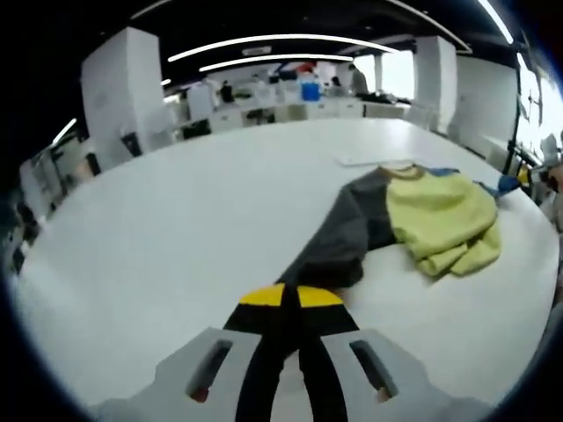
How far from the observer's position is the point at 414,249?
18.1cm

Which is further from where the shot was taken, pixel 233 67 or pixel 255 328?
pixel 233 67

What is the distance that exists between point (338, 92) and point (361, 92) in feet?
2.095

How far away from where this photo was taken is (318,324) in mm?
68

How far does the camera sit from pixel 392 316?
0.141 m

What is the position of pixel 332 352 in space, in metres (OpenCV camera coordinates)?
(0.015, 0.051, 0.050)

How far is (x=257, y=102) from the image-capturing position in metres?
1.952

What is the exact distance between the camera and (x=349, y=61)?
4.589 m

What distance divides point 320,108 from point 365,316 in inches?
91.41

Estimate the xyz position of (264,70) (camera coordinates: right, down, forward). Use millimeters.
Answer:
(-769, -4398, 4812)

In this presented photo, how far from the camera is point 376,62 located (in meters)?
3.887

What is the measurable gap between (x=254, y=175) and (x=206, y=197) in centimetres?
11.9

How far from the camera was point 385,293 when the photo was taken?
0.163 meters

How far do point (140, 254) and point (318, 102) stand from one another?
2.305 m

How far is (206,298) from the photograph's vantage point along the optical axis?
17.5 cm

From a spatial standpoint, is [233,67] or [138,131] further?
[233,67]

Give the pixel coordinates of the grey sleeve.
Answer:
[339, 237]

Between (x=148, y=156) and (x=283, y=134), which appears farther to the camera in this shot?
(x=148, y=156)
